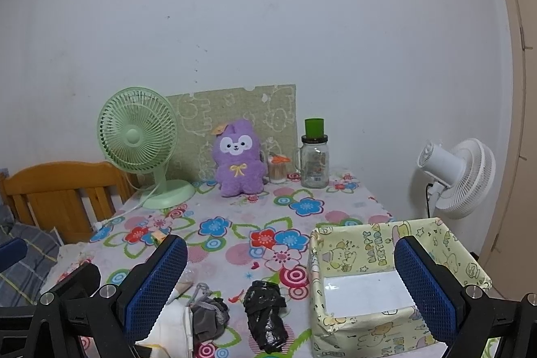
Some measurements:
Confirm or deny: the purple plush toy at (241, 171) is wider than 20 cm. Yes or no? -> no
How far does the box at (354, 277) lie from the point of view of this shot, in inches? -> 13.4 in
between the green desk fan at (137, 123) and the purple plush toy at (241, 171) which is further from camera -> the purple plush toy
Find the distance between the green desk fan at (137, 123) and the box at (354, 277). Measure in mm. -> 544 mm
